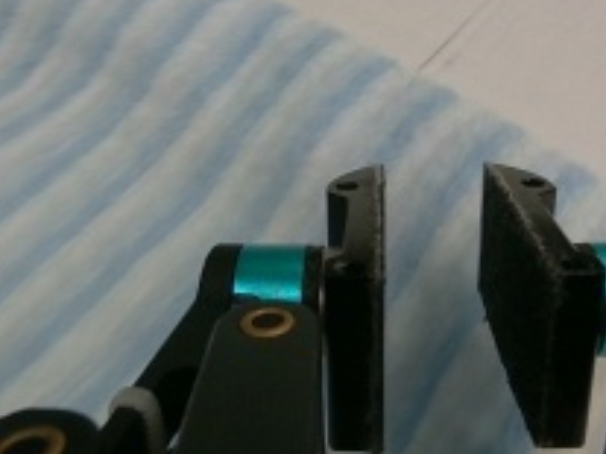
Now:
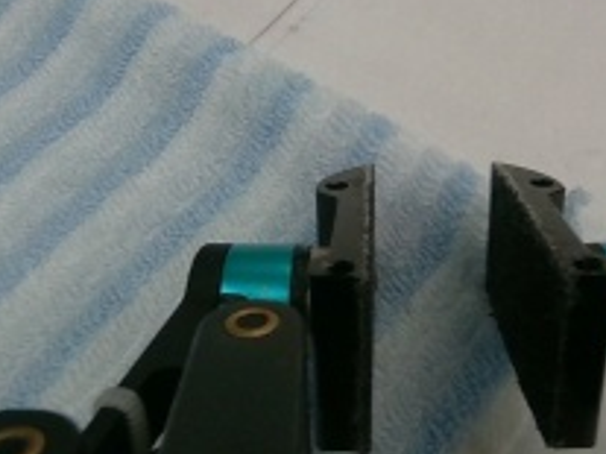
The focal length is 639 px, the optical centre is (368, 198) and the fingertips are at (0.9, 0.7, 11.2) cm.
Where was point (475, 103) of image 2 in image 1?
[598, 126]
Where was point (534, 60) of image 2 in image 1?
out of view
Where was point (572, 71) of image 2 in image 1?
out of view
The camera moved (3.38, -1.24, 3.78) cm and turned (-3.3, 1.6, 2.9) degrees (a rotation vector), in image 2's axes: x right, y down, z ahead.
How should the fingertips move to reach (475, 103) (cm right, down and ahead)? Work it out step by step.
Same point in image 1: (598, 126)
Lens distortion: small
With the camera's turn undone = (598, 126) rotated by (3.3, -1.6, -2.9) degrees = (575, 78)
Parallax in x = 575 - 475 = 100 px
Pixels from centre = 575 - 368 = 207 px
Depth = (focal length * move right - pixels from centre * move ahead) / parallax = (639 * 3.38 - 207 * 3.78) / 100 = (2159.82 - 782.46) / 100 = 1377.36 / 100 = 13.8 cm
Right of the camera = (x - centre x) * depth / focal length = (475 - 368) * 13.8 / 639 = 2.3 cm
Down from the camera = (y - centre y) * depth / focal length = (103 - 198) * 13.8 / 639 = -2.1 cm
Offset = (right, down, depth) - fingertips = (2.3, -2.1, 13.8) - (0.9, 0.7, 11.2) = (1.4, -2.8, 2.6) cm
Between the fingers? no
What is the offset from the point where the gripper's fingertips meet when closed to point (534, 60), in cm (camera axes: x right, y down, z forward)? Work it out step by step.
Same point in image 1: out of view, so can't triangulate
Estimated depth ~ 13.9 cm
Right of the camera = (x - centre x) * depth / focal length = (534 - 368) * 13.9 / 639 = 3.6 cm
Down from the camera = (y - centre y) * depth / focal length = (60 - 198) * 13.9 / 639 = -3.0 cm
Offset = (right, down, depth) - fingertips = (3.6, -3.0, 13.9) - (0.9, 0.7, 11.2) = (2.7, -3.7, 2.7) cm
Between the fingers? no
